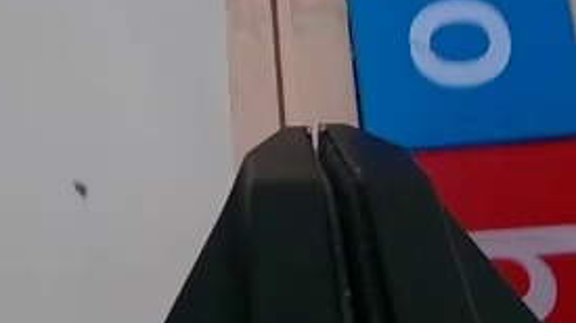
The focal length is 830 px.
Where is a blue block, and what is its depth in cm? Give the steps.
Position in the image: (468, 57)
Endpoints: (354, 55), (575, 33)
Size in the image = √((575 - 354)² + (55 - 33)²) = 222 px
True size ≈ 3.0 cm
Depth = focal length · true size / size in the image = 830 · 3.0 / 222 = 11.2 cm
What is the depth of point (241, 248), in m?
0.071
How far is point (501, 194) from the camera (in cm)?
10.6
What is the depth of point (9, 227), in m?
0.124
